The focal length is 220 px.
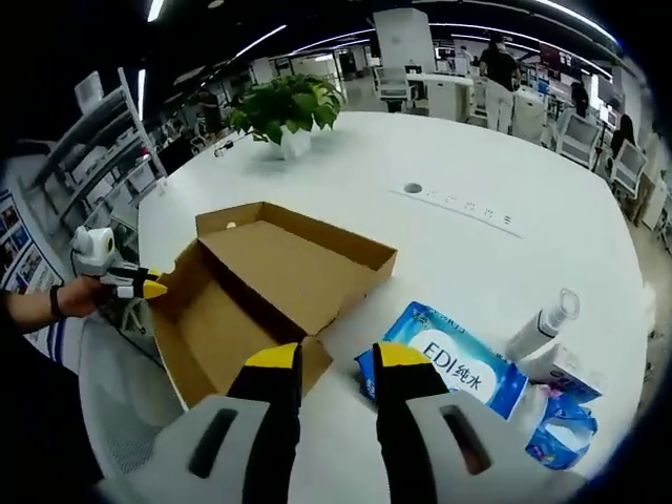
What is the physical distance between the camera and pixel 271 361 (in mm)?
85

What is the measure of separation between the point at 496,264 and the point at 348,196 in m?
0.324

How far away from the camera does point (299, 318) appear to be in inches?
7.94

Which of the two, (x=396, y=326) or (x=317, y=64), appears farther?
(x=317, y=64)

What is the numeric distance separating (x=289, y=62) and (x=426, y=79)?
14.385 feet

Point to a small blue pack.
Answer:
[557,431]

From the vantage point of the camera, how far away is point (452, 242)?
0.329 metres

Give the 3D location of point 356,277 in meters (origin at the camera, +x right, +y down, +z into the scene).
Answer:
(0.025, 0.037, 0.279)

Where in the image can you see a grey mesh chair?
[116, 420]

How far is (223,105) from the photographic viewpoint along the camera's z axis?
4.455 meters

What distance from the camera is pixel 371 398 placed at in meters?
0.206

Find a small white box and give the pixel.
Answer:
[557,368]

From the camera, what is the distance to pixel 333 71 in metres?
4.403

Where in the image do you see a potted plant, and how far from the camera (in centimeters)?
(285, 105), 52.9 centimeters

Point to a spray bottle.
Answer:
(540, 320)

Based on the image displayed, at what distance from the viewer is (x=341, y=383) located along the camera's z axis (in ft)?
0.740

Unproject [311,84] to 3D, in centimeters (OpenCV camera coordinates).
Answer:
(-7.7, -48.9, 52.7)

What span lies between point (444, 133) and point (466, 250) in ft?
1.771

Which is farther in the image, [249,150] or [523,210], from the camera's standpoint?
[249,150]

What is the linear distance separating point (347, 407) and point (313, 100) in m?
0.699

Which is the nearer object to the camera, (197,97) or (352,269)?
(352,269)

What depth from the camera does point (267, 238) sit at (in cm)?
35.7
